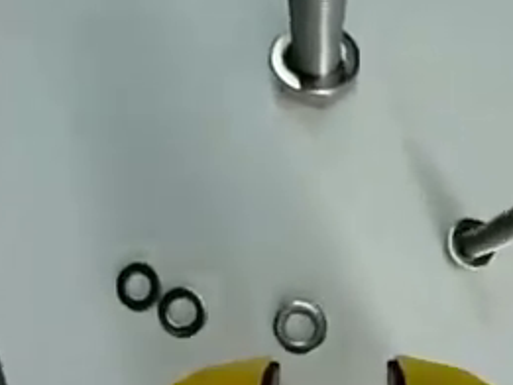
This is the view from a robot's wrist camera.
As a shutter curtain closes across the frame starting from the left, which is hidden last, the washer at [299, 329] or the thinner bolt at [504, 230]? the thinner bolt
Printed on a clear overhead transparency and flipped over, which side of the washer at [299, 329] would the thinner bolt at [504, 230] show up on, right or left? left
